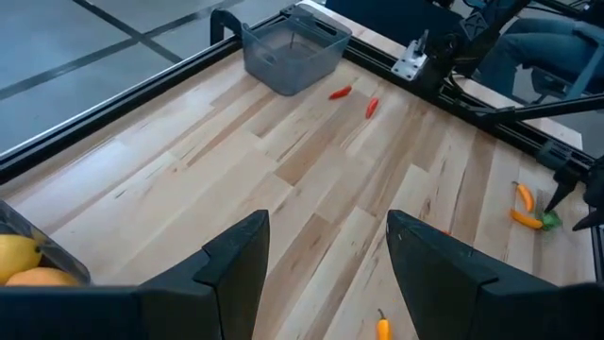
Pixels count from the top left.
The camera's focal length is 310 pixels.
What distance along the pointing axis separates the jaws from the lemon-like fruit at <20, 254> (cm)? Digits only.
14.2
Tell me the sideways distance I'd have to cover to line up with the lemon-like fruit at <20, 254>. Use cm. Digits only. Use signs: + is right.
-27.5
